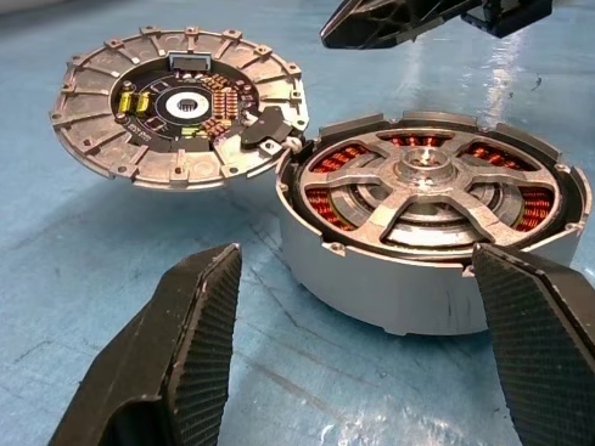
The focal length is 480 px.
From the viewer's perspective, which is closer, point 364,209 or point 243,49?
point 364,209

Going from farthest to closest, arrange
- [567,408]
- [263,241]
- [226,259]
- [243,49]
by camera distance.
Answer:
[243,49], [263,241], [226,259], [567,408]

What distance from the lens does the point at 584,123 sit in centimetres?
25.1

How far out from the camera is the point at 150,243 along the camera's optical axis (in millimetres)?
181

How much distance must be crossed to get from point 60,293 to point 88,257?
0.064 feet

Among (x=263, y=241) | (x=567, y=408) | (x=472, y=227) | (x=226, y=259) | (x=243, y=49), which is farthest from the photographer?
(x=243, y=49)

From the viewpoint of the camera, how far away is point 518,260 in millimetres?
91

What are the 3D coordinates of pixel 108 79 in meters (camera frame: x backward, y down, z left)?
(-0.186, -0.056, 0.073)

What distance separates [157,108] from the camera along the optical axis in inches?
7.25

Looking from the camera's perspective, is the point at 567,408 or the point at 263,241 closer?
the point at 567,408

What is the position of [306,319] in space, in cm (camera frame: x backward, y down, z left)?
(-14.5, 2.9, -0.3)

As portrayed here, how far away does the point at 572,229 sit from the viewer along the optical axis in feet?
0.40

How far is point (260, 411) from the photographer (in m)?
0.12

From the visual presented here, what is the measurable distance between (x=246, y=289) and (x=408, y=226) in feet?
0.19

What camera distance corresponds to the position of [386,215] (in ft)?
0.45

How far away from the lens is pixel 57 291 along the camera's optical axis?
0.16 m

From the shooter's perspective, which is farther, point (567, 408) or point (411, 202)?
point (411, 202)

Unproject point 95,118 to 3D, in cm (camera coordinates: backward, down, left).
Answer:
(-17.2, -3.7, 7.1)

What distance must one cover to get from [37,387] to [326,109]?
20.7cm

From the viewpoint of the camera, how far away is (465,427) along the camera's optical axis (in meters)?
0.11

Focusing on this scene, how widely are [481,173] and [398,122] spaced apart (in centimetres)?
4.6

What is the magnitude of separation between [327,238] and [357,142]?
0.06 m
